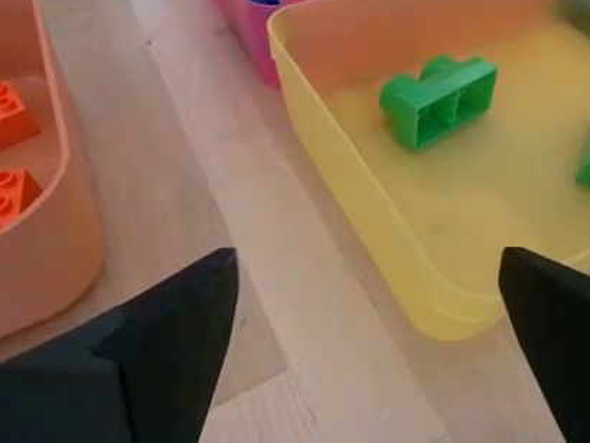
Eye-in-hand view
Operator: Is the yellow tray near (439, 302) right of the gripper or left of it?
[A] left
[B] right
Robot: [B]
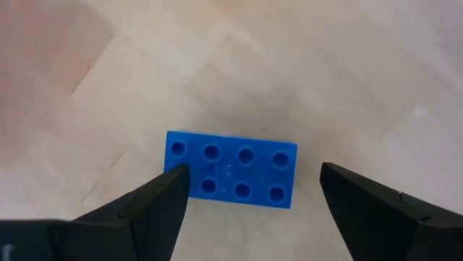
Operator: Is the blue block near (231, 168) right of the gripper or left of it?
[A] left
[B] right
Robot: [A]
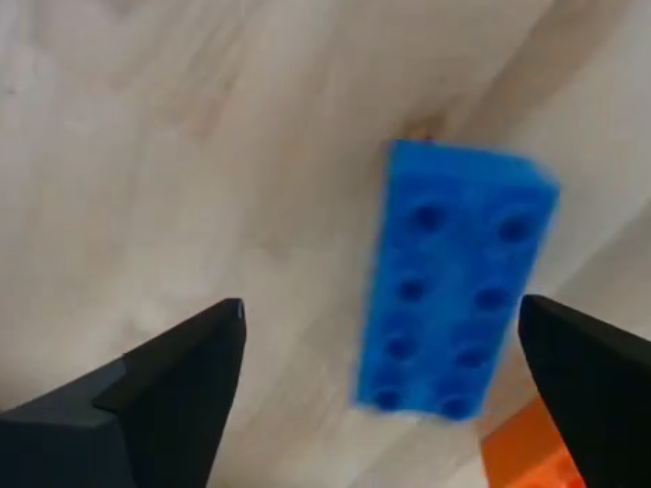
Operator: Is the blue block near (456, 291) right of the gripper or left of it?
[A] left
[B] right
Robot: [B]
